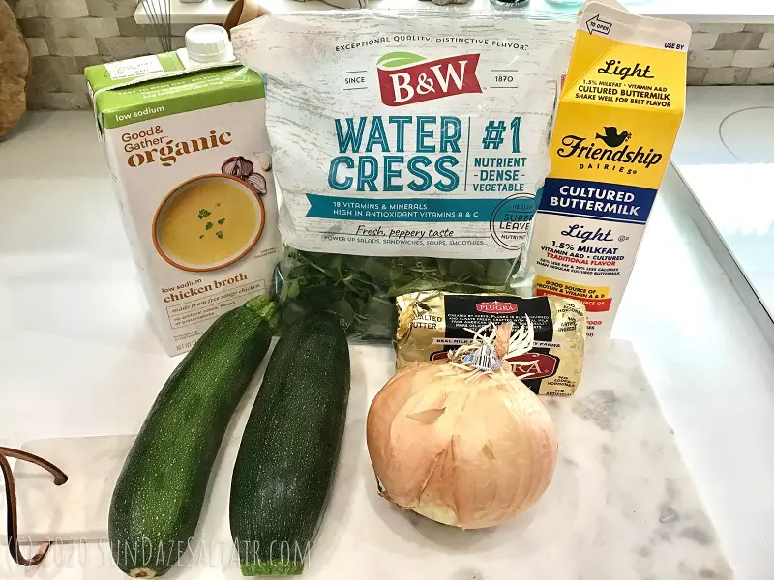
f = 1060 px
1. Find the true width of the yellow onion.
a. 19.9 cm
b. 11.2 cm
b.
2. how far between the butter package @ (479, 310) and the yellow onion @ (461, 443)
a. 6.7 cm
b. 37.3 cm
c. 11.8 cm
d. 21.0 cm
c.
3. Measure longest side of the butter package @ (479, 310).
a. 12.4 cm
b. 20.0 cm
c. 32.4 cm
a.
